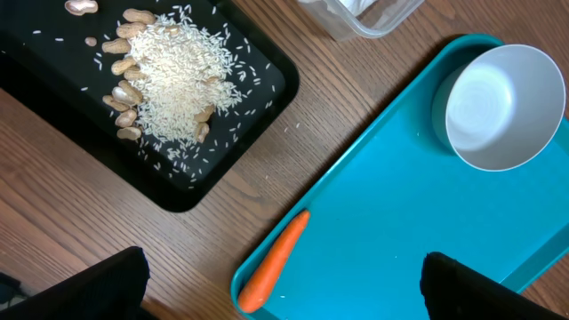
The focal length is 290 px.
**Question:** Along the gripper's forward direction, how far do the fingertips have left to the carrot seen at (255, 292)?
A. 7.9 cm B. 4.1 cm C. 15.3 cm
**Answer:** C. 15.3 cm

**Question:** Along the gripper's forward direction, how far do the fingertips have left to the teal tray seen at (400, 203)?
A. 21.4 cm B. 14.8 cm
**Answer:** A. 21.4 cm

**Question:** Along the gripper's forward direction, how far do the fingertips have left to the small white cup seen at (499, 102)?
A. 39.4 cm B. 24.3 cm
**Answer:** B. 24.3 cm

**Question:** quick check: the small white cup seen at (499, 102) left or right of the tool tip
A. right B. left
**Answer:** A. right

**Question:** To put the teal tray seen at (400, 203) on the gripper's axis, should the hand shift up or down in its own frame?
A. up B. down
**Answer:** B. down

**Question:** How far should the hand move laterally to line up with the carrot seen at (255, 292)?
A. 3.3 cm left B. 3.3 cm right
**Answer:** A. 3.3 cm left

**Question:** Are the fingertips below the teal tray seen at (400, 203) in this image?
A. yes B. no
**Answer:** A. yes

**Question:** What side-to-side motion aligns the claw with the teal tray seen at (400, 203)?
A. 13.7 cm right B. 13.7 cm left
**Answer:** A. 13.7 cm right

